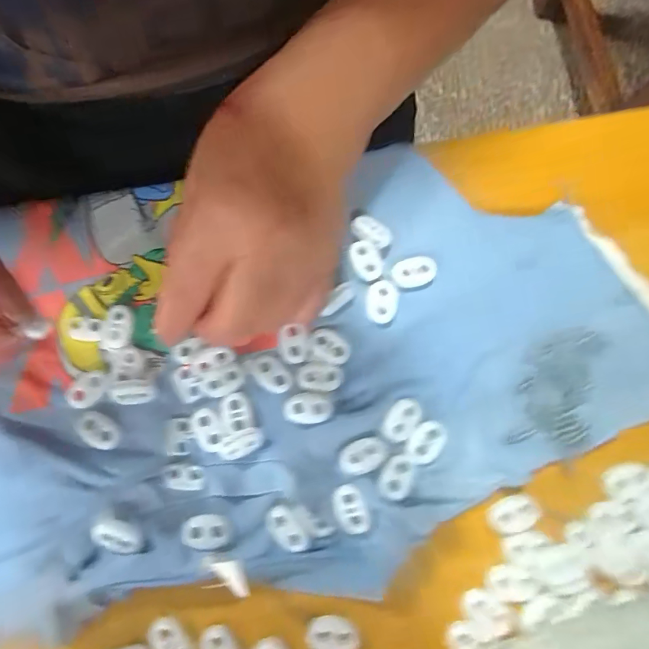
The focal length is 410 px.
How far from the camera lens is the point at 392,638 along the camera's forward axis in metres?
0.193

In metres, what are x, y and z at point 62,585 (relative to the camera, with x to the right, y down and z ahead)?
(-0.119, 0.118, 0.167)

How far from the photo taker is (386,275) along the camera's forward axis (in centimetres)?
22.9

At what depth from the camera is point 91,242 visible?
0.213m

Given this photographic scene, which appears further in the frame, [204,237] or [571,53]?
[571,53]

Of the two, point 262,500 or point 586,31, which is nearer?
point 262,500

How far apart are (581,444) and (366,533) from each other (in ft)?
0.379

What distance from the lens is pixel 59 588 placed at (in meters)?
0.166

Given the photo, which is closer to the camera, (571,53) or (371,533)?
(371,533)

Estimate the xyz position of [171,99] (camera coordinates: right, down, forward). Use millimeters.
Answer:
(-95, -137, 242)

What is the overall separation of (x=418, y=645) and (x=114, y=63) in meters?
0.307

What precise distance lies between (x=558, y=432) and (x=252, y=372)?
154 millimetres

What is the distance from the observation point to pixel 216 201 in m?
0.151

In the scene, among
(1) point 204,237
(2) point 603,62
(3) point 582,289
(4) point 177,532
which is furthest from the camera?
(2) point 603,62

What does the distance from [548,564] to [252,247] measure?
0.643ft

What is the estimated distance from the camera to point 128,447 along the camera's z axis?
191mm

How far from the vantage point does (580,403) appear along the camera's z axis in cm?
22.7

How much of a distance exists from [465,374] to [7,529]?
0.241 metres

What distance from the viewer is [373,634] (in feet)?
0.635

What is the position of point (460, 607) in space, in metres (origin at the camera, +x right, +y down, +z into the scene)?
(0.060, 0.130, 0.198)

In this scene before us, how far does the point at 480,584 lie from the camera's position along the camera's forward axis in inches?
7.94

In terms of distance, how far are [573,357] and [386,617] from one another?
159mm

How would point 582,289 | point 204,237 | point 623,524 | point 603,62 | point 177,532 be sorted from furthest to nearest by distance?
point 603,62, point 582,289, point 623,524, point 177,532, point 204,237
